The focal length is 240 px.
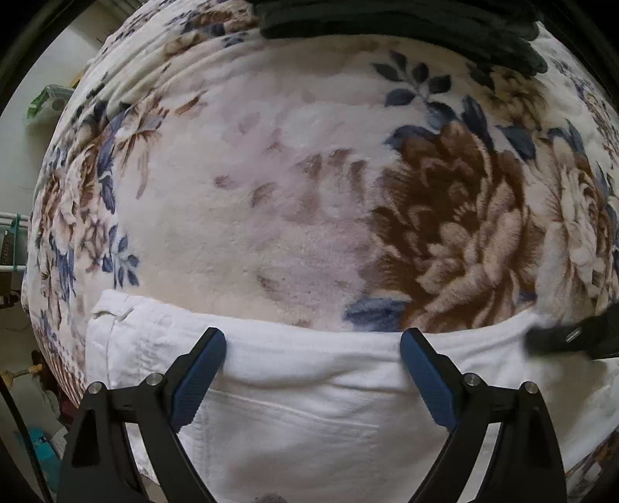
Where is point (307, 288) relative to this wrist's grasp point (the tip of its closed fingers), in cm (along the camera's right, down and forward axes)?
(-0.1, -1.9, 0.6)

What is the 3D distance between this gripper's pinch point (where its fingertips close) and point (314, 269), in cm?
3.1

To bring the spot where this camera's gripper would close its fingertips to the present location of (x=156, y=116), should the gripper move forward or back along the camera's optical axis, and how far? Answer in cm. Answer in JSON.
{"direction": "forward", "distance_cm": 2.6}

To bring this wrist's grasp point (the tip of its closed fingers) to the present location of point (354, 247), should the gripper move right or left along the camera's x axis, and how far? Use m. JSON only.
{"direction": "right", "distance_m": 0.026}

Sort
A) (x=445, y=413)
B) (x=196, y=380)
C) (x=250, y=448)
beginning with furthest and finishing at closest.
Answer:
(x=250, y=448) > (x=196, y=380) > (x=445, y=413)

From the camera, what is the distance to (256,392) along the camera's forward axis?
0.119 meters

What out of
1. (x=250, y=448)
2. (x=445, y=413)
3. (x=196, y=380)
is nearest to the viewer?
(x=445, y=413)

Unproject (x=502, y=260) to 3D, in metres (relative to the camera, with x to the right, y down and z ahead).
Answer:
(0.130, 0.000, 0.120)

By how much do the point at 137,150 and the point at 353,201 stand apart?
0.199 m

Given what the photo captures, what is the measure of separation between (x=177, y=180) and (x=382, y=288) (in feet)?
0.528

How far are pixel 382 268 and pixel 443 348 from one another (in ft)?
0.199

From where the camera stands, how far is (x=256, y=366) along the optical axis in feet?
0.391

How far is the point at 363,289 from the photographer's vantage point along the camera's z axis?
0.440 feet

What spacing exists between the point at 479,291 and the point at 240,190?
16.9cm

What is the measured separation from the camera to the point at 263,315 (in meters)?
0.138

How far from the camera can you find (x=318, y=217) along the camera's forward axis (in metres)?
0.137

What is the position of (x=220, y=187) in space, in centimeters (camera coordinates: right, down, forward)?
(-6.0, -4.9, 14.4)

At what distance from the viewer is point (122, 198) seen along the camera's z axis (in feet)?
0.521

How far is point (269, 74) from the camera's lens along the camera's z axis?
143mm

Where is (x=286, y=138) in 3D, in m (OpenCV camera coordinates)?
(-0.015, -0.081, 0.141)

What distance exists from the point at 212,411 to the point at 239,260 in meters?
0.100

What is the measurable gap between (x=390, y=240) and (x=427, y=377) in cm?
7.9

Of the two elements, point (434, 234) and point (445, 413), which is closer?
point (445, 413)

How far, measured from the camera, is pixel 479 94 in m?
0.123

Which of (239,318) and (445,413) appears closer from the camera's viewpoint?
(445,413)

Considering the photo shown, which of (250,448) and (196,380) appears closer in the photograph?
(196,380)

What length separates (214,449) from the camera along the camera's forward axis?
0.110m
